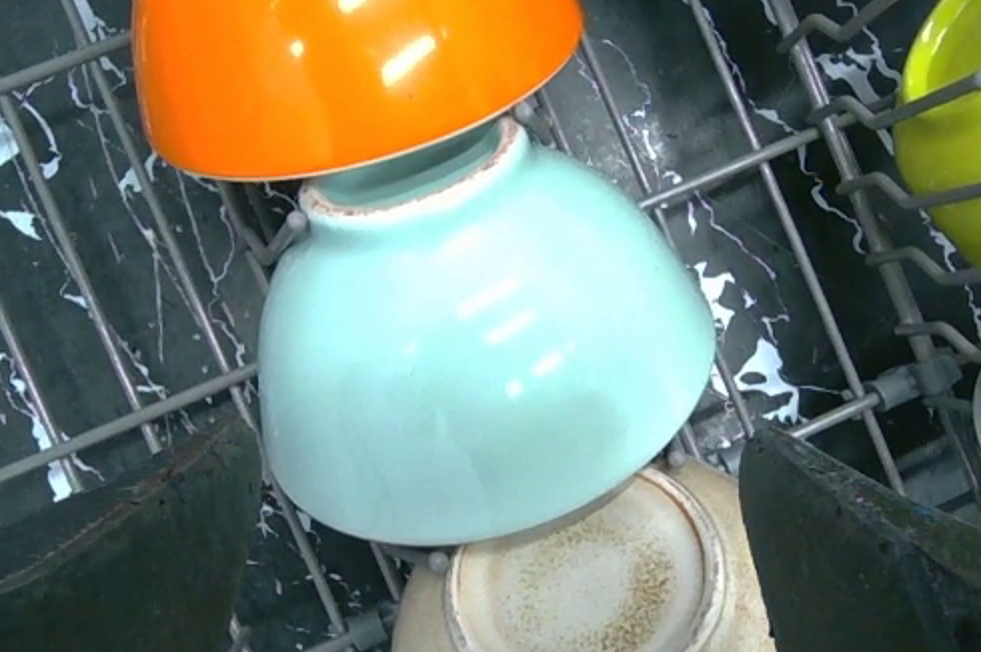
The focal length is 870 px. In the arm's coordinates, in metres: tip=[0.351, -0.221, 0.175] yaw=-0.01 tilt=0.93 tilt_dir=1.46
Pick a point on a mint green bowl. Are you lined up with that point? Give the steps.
Mint green bowl: pixel (487, 327)
Where the gripper would land, going straight down: (480, 428)
Offset right in the picture ≈ 0.002 m
Offset up in the picture ≈ 0.021 m
Picture right, in the arm's axes = (cos(yaw), sin(yaw)) = (cos(-0.01), sin(-0.01)) = (1.000, -0.010)
Picture up, in the arm's axes = (-sin(yaw), cos(yaw)) = (0.010, 1.000)
Move = offset right × picture right + offset up × picture up = 0.002 × (1.000, -0.010) + 0.021 × (0.010, 1.000) = (0.002, 0.021) m
Goal = tip + move = (0.351, -0.221) + (0.002, 0.021) = (0.353, -0.200) m
Length of the move = √(0.002² + 0.021²) = 0.021 m
Lined up (within 0.02 m)? 0.021 ≥ 0.02, so no
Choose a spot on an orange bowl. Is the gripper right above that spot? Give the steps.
Orange bowl: pixel (359, 7)
Where the gripper would land, going straight down: (480, 428)
Offset right in the picture ≈ -0.025 m
Offset up in the picture ≈ 0.087 m
Picture right, in the arm's axes = (cos(yaw), sin(yaw)) = (cos(-0.01), sin(-0.01)) = (1.000, -0.010)
Picture up, in the arm's axes = (-sin(yaw), cos(yaw)) = (0.010, 1.000)
Move = offset right × picture right + offset up × picture up = -0.025 × (1.000, -0.010) + 0.087 × (0.010, 1.000) = (-0.024, 0.087) m
Goal = tip + move = (0.351, -0.221) + (-0.024, 0.087) = (0.327, -0.134) m
Length of the move = √((-0.024)² + 0.087²) = 0.090 m
Lined up (within 0.02 m)? 0.090 ≥ 0.02, so no
